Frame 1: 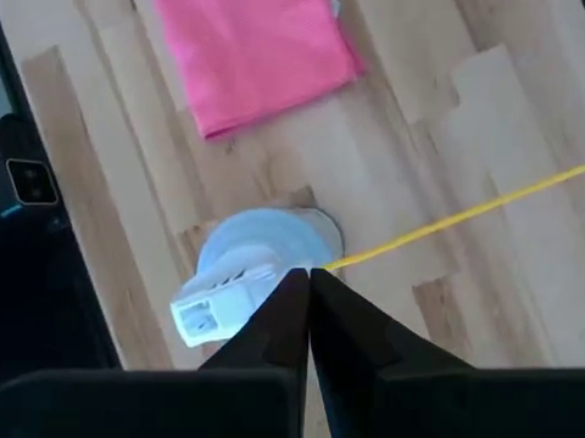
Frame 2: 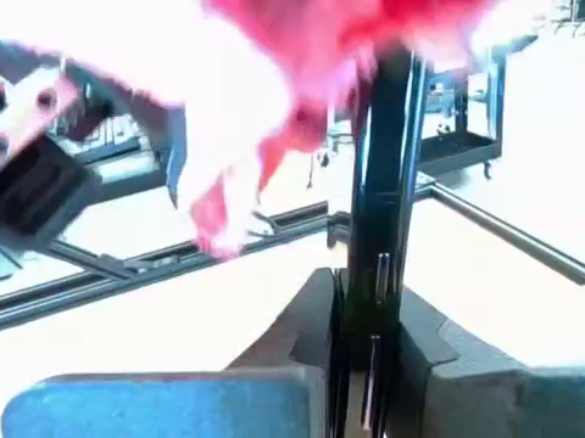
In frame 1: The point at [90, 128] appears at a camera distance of fourteen inches.
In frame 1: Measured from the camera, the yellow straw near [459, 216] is thirteen inches away.
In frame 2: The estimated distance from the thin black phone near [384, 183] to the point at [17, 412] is two inches.
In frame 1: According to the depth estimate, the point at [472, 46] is twelve inches from the camera.
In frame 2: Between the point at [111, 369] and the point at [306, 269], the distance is eleven inches.
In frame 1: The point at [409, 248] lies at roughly thirteen inches from the camera.
